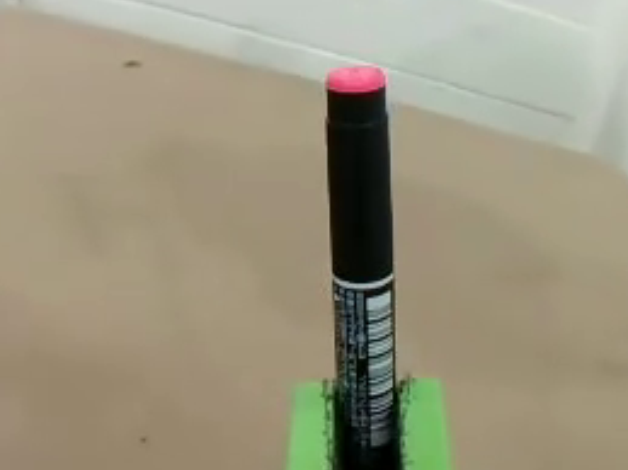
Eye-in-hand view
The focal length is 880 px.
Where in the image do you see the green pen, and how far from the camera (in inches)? green pen not found
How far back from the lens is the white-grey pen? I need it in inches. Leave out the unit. not in this picture
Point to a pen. 357,243
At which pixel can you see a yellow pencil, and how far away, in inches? yellow pencil not visible
